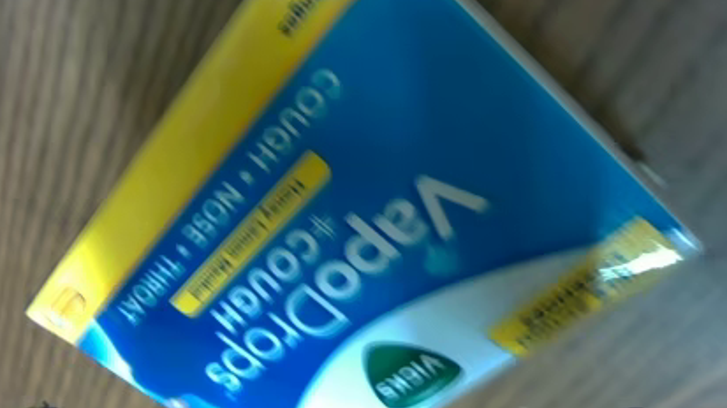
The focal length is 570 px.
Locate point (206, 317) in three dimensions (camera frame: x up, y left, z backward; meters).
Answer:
(-0.024, 0.033, -0.117)

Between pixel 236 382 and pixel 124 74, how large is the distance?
0.073 m

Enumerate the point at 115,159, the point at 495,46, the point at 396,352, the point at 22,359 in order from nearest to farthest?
the point at 495,46
the point at 396,352
the point at 115,159
the point at 22,359

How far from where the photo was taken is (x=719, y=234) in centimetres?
12.6

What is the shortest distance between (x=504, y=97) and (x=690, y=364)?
9.6cm

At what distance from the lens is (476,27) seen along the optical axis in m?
0.086

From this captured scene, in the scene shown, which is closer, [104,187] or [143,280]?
[143,280]

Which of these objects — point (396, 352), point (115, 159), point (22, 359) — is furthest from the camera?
point (22, 359)

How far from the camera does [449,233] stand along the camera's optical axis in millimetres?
100

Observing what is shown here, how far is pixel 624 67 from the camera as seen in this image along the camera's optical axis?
112 mm

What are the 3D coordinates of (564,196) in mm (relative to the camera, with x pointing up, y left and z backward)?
(1, -33, -96)

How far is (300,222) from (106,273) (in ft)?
0.153

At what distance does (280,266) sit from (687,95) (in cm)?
8.4

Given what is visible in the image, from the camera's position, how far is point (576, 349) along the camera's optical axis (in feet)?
0.474

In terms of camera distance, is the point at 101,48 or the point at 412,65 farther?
the point at 101,48

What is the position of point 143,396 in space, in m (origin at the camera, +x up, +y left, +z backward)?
(-0.062, 0.070, -0.175)

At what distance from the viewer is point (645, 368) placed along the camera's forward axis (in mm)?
145

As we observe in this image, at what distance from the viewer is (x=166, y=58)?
122 millimetres

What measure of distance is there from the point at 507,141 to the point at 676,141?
46 millimetres

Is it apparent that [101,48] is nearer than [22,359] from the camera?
Yes

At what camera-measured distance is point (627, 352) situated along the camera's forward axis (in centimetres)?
14.3

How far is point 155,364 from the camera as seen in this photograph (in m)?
0.128

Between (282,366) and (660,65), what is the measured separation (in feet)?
0.314
